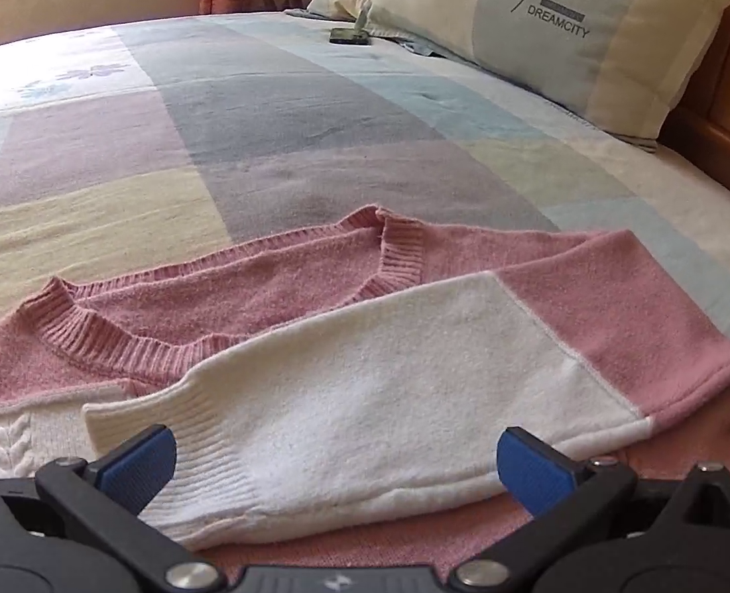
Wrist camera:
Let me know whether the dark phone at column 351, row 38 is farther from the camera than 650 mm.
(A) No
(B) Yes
B
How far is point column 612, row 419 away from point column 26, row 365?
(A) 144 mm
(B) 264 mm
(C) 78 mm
B
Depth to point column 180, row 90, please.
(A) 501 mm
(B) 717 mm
A
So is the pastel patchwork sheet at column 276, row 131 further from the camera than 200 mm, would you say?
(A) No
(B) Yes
B
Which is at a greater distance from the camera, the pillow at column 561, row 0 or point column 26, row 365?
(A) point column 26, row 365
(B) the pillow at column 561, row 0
B
